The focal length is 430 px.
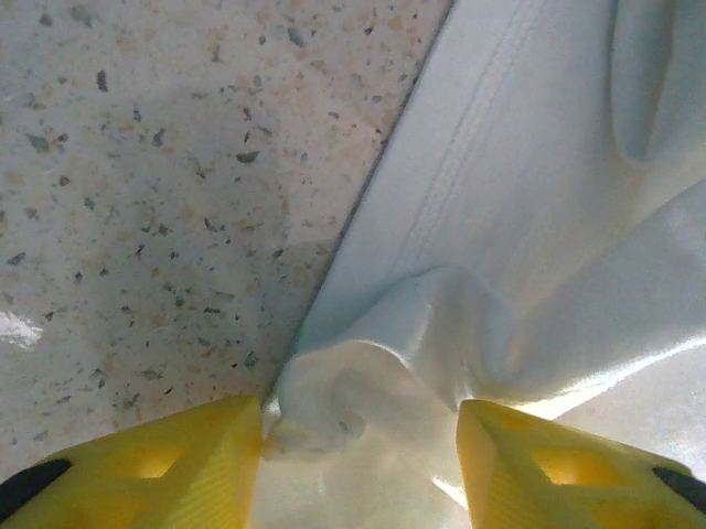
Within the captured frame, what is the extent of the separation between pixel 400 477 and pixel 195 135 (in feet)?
0.324

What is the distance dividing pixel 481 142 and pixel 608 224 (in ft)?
0.164

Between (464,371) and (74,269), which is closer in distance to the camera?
(74,269)

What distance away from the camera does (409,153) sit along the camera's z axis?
99 millimetres

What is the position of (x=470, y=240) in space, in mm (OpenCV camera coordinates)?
(30, -6, 110)

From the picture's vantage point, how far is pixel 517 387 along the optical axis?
0.103m

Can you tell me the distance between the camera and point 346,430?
10.3cm

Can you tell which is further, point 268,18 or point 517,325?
point 517,325

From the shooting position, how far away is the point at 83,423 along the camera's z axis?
91 mm

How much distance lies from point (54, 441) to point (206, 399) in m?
0.031

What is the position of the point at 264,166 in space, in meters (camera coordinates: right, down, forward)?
(-0.019, -0.020, 0.090)

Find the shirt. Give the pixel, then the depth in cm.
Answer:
(363, 408), 10.4 cm

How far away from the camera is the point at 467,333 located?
0.348 feet

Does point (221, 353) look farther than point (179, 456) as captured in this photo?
Yes

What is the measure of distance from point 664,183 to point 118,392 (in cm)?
14.9

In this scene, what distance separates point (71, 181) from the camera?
79 millimetres

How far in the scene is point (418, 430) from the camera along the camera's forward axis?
0.109m

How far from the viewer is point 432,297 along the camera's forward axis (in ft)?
0.346
